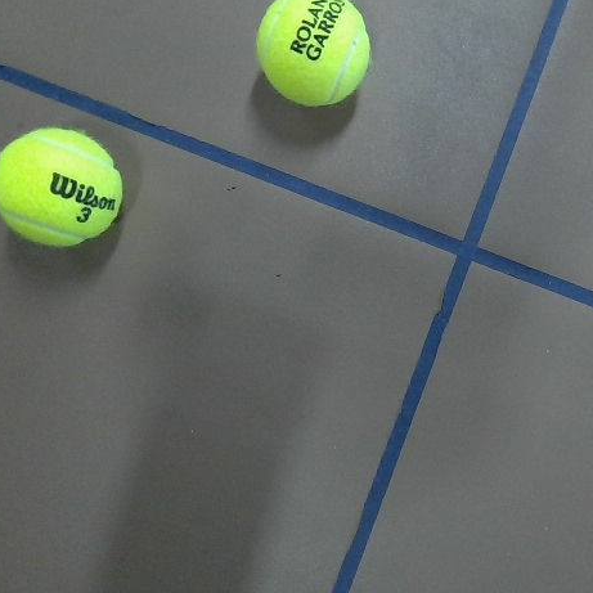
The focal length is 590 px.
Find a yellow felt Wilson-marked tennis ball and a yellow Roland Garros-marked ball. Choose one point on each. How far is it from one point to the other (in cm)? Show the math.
Yellow felt Wilson-marked tennis ball: at (57, 188), depth ≈ 32.4 cm
Yellow Roland Garros-marked ball: at (311, 48), depth ≈ 33.8 cm
Gap across the image ≈ 16.0 cm
Depth gap = 33.8 − 32.4 = 1.4 cm
Total distance = √(gap across the image² + depth gap²) = √(16.0² + 1.4²) = 16.1 cm
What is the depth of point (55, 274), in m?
0.380
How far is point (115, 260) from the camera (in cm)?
38.2
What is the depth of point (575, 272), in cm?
39.5
